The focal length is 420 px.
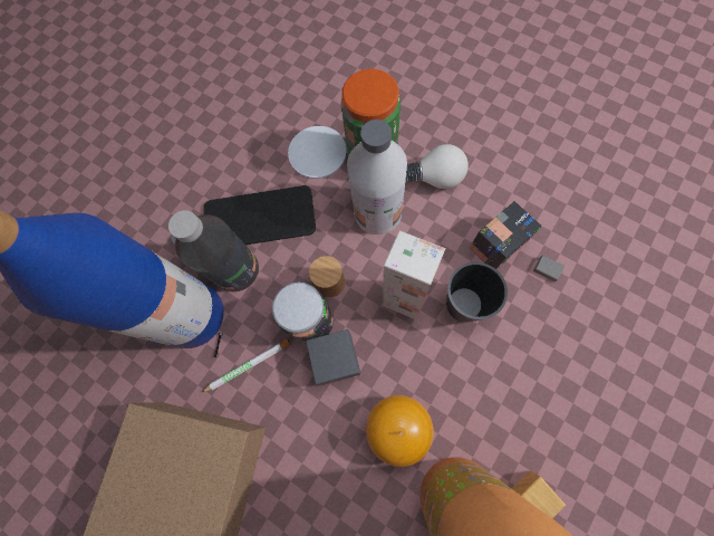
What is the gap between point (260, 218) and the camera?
1.916 ft

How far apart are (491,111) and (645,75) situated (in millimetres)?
238

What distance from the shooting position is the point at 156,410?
455 millimetres

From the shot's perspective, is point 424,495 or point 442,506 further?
point 424,495

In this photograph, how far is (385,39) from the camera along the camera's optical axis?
26.47 inches

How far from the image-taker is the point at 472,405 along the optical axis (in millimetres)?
504

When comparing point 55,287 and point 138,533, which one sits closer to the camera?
point 55,287

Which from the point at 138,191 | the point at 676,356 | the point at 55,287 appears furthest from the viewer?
the point at 138,191

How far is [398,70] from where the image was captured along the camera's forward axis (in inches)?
25.71

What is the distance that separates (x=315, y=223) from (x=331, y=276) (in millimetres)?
105

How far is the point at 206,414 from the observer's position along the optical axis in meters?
0.503

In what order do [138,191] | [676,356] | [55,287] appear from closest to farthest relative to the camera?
[55,287] < [676,356] < [138,191]

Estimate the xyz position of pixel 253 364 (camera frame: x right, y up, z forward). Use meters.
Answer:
(-0.131, -0.122, 0.527)

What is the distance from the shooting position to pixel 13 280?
29.5cm

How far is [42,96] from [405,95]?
58.9cm

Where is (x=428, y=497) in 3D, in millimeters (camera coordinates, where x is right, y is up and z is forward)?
(71, -227, 412)

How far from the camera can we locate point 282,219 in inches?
22.89

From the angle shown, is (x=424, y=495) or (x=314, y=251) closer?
(x=424, y=495)

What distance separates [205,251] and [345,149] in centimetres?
27.2

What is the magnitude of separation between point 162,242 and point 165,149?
0.154m

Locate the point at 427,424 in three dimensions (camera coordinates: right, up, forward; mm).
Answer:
(76, -169, 448)

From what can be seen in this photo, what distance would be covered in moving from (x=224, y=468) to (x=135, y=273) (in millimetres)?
224

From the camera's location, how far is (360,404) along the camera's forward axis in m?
0.512
